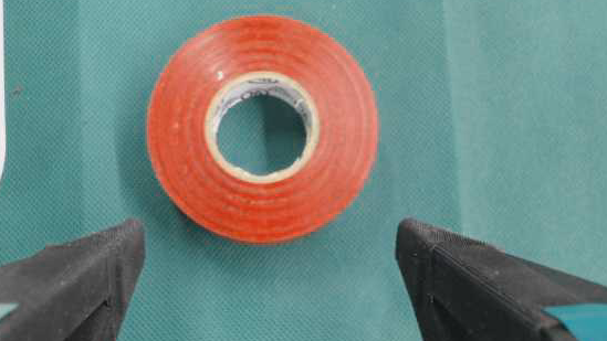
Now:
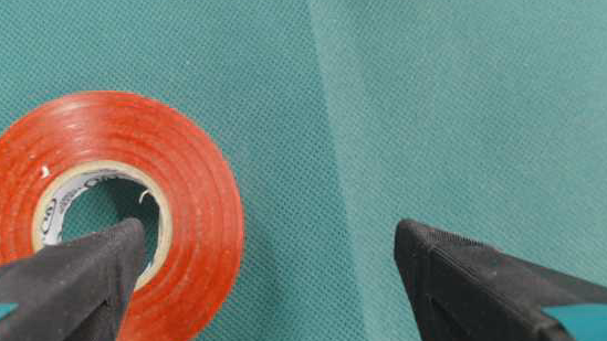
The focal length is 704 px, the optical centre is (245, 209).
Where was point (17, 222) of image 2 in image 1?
[193, 113]
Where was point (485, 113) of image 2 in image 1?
[579, 74]
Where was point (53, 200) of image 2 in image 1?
[222, 100]
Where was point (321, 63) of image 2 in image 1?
[445, 18]
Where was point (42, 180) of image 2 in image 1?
[217, 82]
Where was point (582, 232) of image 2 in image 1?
out of view
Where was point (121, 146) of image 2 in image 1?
[282, 61]
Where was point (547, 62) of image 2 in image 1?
out of view
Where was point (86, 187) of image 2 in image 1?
[242, 97]
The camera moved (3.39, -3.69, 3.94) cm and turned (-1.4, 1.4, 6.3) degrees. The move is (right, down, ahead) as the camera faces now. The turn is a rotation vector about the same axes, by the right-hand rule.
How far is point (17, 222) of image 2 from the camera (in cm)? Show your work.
In image 1: (193, 113)
Lens distortion: small
Without the rotation = (193, 113) rotated by (1.4, -1.4, -6.3) degrees = (164, 102)
Shift in x = 164 − 17 = 147 px
Pixels from centre = 164 − 245 = -81 px
Depth = (focal length × move right − pixels from centre × move ahead) / shift = (704 × 3.39 − (-81) × 3.94) / 147 = (2386.56 − (-319.14)) / 147 = 2705.7 / 147 = 18.4 cm
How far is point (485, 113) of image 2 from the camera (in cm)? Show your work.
In image 1: (579, 74)
Lens distortion: small
Without the rotation = (579, 74) rotated by (1.4, -1.4, -6.3) degrees = (542, 23)
Shift in y = 23 − 113 = -90 px
Pixels from centre = 23 − 209 = -186 px
Depth = (focal length × move down − pixels from centre × move ahead) / shift = (704 × (-3.69) − (-186) × 3.94) / (-90) = (-2597.76 − (-732.84)) / (-90) = -1864.92 / (-90) = 20.7 cm
